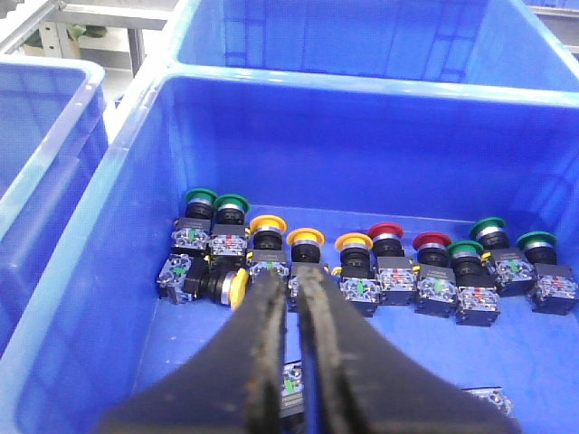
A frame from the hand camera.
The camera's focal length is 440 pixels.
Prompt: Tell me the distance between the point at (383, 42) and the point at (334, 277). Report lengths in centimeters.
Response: ~43.8 cm.

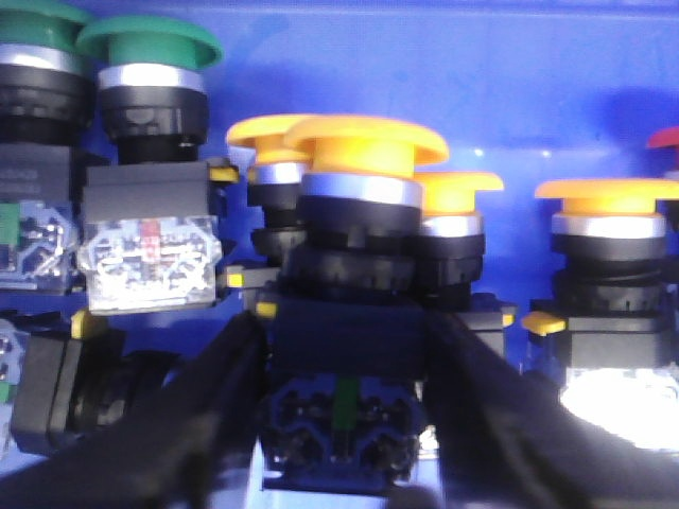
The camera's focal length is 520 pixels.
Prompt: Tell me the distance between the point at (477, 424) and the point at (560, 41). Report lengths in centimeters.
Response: ~13.8 cm.

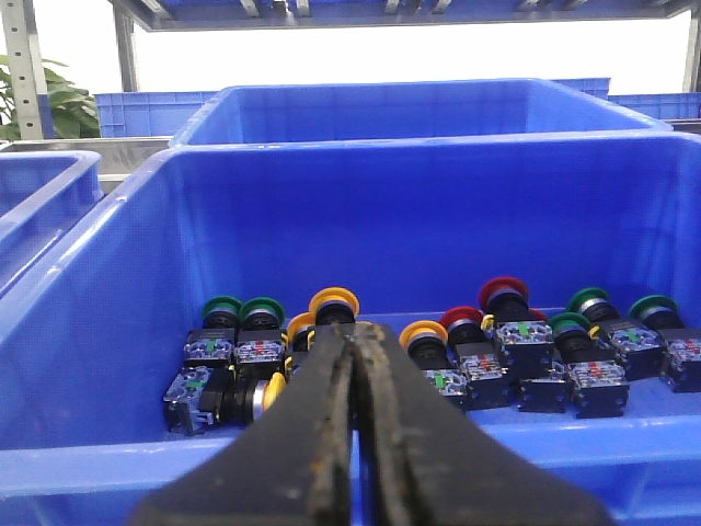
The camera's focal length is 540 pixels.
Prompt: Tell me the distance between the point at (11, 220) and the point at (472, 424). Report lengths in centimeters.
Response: ~30.2 cm.

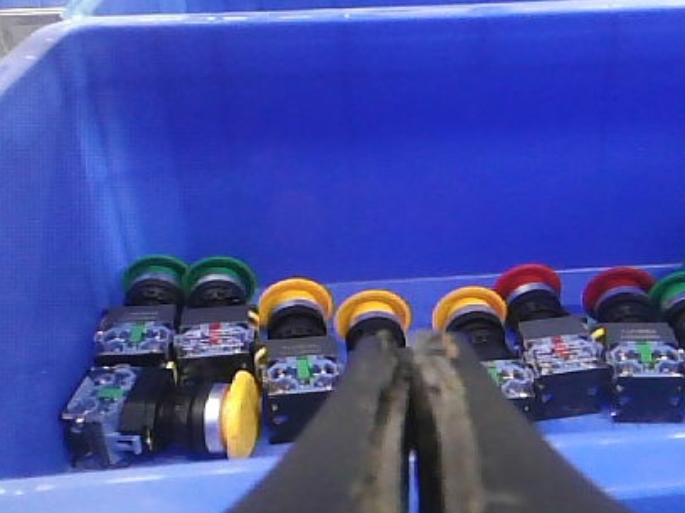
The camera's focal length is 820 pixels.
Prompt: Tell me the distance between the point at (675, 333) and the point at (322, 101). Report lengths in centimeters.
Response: ~21.2 cm.

